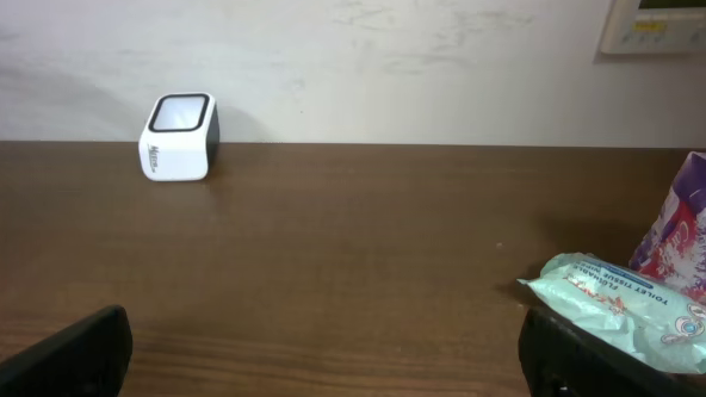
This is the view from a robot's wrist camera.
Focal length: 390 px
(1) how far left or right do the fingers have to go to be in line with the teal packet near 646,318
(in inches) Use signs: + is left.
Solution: -9.0
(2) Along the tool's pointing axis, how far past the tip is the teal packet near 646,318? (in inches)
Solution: 5.4
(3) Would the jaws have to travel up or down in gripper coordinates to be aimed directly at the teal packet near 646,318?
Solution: down
